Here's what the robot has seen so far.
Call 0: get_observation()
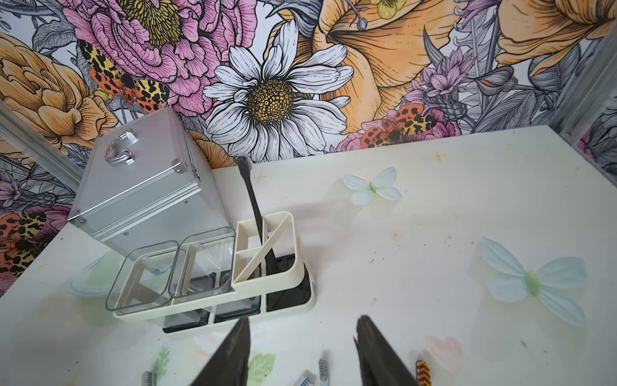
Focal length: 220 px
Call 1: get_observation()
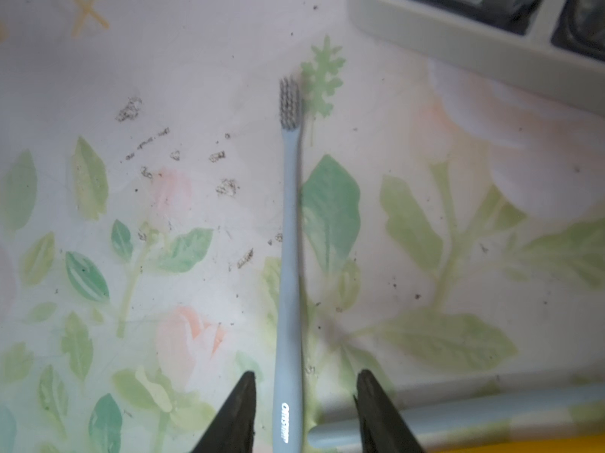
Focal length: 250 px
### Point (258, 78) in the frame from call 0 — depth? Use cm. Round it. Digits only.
42

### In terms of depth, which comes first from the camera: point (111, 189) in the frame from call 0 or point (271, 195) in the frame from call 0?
point (111, 189) in the frame from call 0

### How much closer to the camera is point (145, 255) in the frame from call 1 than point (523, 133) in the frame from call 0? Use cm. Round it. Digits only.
27

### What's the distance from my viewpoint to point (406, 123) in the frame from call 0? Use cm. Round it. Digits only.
47

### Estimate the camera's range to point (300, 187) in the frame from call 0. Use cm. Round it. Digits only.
45

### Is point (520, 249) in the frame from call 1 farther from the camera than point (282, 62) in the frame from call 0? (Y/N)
N.

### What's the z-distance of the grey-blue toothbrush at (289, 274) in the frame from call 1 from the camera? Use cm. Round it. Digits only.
13

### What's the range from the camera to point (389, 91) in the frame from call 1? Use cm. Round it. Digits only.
12

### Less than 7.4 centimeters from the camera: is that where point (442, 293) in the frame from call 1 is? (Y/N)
N.

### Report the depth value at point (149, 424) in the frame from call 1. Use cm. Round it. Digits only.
15

